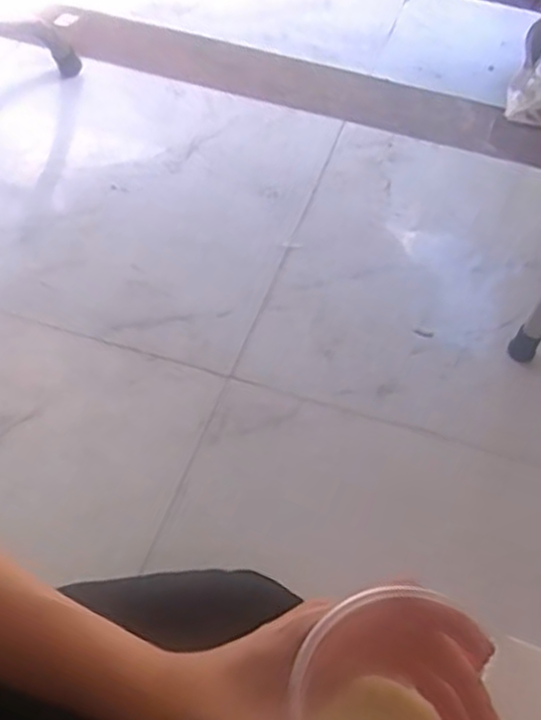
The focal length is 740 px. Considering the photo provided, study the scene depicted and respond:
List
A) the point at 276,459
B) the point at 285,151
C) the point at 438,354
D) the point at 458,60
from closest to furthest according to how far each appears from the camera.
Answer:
1. the point at 276,459
2. the point at 438,354
3. the point at 285,151
4. the point at 458,60

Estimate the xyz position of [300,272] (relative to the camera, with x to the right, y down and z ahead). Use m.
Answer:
(0.039, -0.115, 0.971)

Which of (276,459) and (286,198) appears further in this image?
(286,198)

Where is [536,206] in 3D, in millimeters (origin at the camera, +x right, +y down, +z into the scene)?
(388, -224, 1082)

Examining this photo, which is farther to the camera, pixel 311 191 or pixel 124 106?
pixel 124 106

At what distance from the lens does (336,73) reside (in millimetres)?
1278

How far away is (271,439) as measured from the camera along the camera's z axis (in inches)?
31.86

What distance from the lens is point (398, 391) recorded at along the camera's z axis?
2.776ft

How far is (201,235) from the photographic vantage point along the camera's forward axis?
40.74 inches

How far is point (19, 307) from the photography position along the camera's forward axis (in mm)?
898

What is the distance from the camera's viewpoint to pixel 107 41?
1.334 metres

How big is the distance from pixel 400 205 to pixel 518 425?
16.08 inches

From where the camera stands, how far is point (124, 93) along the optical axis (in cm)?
119.6

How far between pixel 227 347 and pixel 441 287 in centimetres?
30.0

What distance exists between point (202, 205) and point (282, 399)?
14.61 inches

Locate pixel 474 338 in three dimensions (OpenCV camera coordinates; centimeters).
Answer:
(24.8, -2.6, 89.7)

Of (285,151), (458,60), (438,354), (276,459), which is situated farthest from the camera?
(458,60)

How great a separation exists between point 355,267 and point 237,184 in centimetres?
23.5

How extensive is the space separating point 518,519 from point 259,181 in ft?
1.958

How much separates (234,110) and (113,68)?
21.9cm

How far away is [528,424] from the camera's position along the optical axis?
805 mm

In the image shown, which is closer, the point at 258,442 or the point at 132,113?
the point at 258,442

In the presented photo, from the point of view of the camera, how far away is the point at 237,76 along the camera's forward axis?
4.228ft
